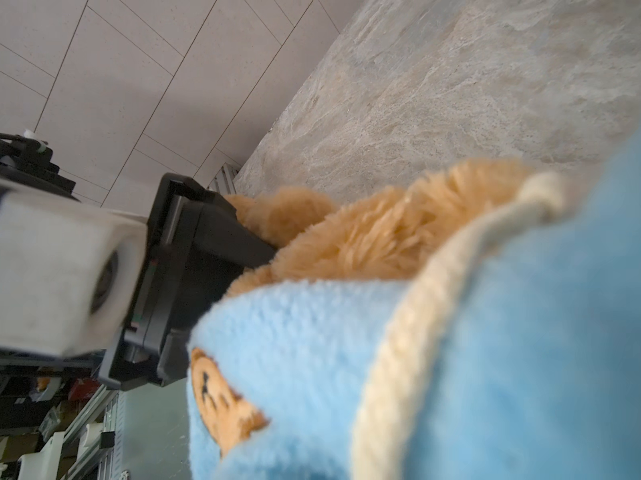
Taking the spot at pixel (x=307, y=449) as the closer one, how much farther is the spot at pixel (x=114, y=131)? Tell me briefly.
Around 474 mm, I think.

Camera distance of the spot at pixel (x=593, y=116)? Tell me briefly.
Around 222 mm.

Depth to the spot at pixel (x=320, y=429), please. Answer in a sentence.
I'd say 62 mm.

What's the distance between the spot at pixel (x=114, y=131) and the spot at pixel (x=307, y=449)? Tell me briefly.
Best guess: 665 mm.

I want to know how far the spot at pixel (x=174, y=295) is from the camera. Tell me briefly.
Roughly 116 mm.

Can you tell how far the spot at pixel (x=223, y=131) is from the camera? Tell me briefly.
Somewhere near 608 mm.

